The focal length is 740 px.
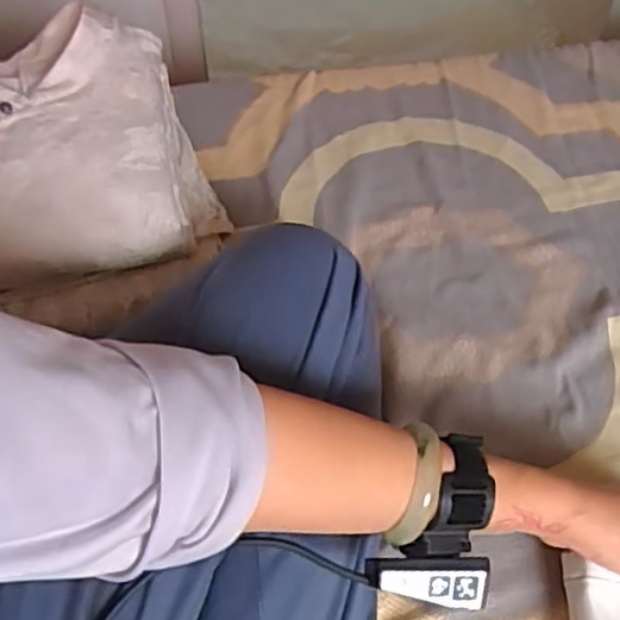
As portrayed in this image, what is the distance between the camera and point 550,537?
1.463 ft

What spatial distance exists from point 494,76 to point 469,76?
0.03 m

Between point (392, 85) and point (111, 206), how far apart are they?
39.4 centimetres

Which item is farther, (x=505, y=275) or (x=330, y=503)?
(x=505, y=275)

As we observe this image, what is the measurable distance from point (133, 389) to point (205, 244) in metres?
0.33

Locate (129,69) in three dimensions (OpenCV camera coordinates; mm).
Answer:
(-152, -206, 661)

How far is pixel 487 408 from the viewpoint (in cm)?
59.0

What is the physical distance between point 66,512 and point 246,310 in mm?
194

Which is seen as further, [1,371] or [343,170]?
[343,170]

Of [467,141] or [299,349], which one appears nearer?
[299,349]

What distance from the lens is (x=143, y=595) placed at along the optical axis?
429 mm

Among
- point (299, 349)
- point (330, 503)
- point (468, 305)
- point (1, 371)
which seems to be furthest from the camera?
point (468, 305)

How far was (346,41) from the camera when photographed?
1.57 m

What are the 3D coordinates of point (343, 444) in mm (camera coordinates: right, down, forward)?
(19, 72, 399)

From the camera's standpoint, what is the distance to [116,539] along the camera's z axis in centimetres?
33.7

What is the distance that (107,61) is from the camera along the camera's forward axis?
65.5cm

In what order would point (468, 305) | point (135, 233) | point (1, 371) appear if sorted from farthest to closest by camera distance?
point (468, 305), point (135, 233), point (1, 371)

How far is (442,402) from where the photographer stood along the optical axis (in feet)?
1.95

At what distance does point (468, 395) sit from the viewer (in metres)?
0.60

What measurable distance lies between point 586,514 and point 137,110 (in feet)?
1.54

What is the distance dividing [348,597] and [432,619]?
0.07 m

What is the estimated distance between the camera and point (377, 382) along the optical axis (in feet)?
1.67

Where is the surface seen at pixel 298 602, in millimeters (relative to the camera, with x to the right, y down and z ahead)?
(-6, 178, 462)
